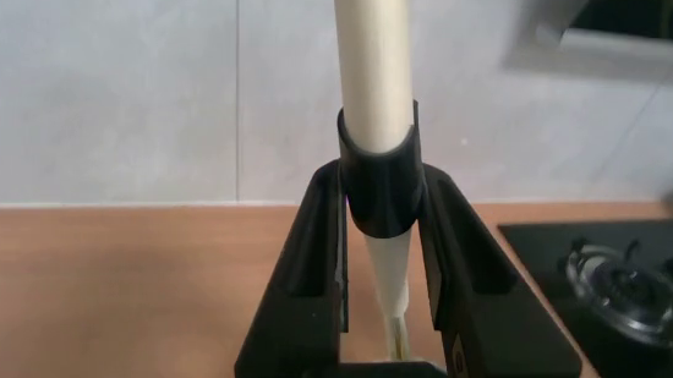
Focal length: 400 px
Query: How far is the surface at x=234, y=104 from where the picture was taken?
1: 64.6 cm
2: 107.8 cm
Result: 1
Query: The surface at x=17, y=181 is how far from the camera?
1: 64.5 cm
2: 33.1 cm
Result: 1
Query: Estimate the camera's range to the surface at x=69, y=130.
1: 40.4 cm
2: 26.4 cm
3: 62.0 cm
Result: 3
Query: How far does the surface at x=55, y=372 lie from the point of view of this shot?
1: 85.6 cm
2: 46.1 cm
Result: 2
